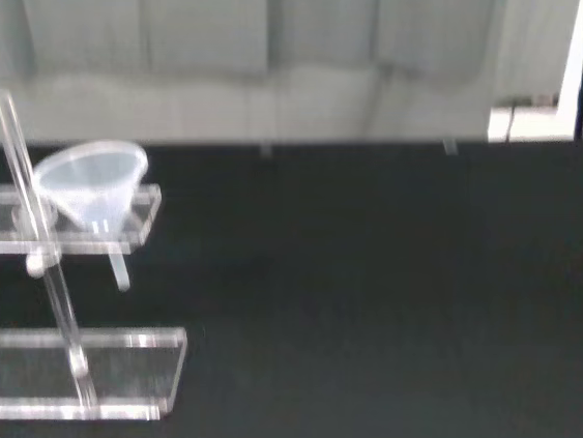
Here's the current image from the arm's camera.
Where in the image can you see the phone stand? not in this picture
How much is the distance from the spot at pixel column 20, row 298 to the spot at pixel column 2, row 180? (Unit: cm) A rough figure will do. roughly 31 cm
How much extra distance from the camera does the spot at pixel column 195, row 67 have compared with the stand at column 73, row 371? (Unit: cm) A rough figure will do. roughly 69 cm
